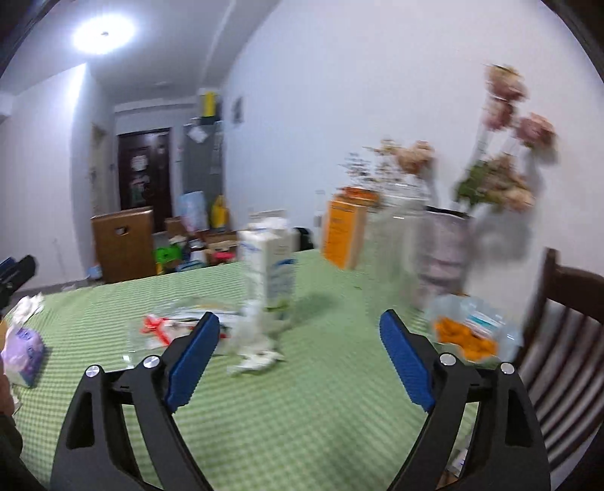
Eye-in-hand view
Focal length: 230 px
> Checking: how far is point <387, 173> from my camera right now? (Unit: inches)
roughly 24.7 inches
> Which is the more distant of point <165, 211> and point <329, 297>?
point <165, 211>
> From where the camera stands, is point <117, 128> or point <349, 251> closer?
point <349, 251>
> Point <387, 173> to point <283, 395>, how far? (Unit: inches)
roughly 24.4 inches
